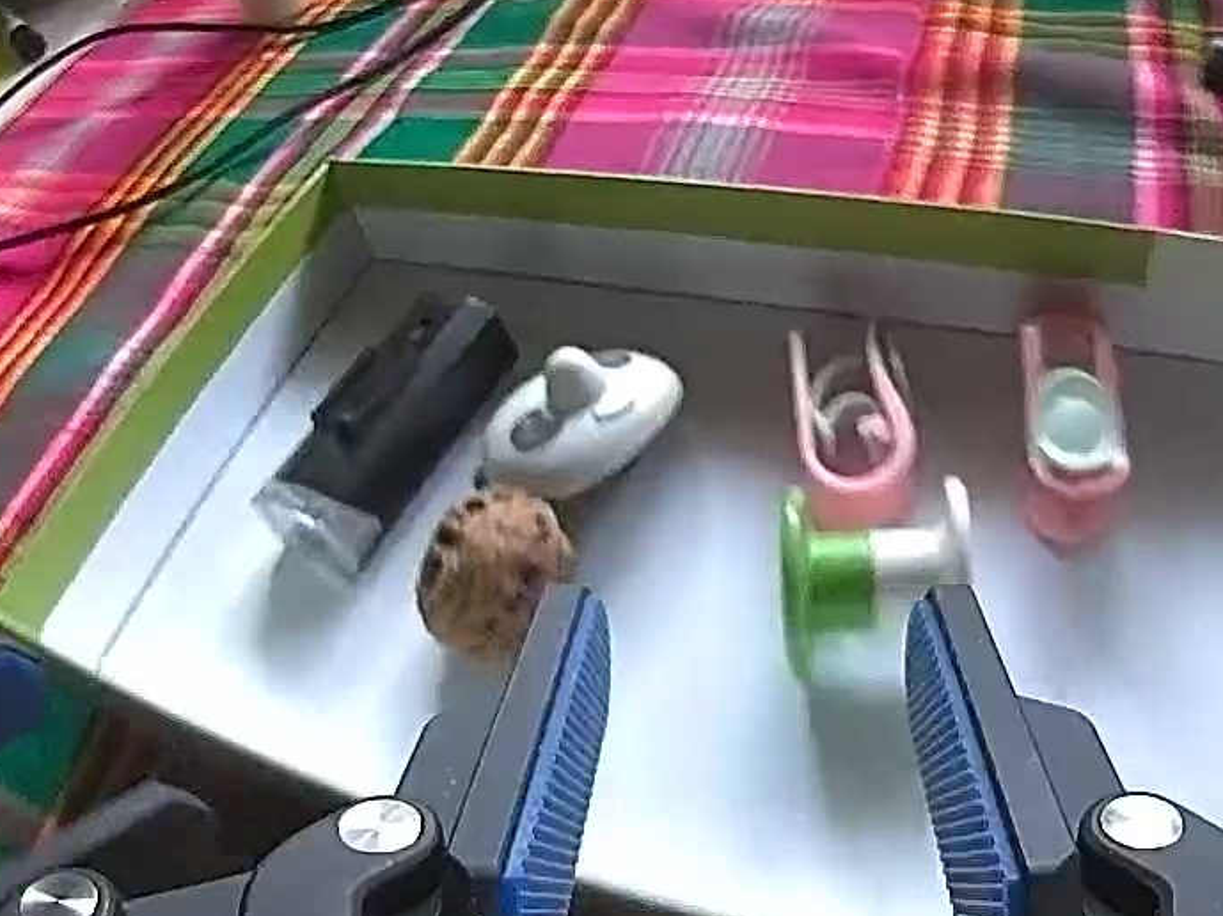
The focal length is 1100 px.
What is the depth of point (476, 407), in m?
0.24
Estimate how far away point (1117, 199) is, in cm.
27.0
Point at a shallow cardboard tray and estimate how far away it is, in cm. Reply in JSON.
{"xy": [758, 797], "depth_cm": 17.4}
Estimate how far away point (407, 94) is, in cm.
35.0
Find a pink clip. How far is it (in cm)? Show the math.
Pixel: (858, 444)
Endpoints: (795, 433), (912, 422)
Span in pixels = √((912 − 795)² + (433 − 422)²) = 118 px
Actual span ≈ 2.2 cm
Distance = focal length × actual span / span in pixels = 1100 × 2.2 / 118 = 20.5 cm
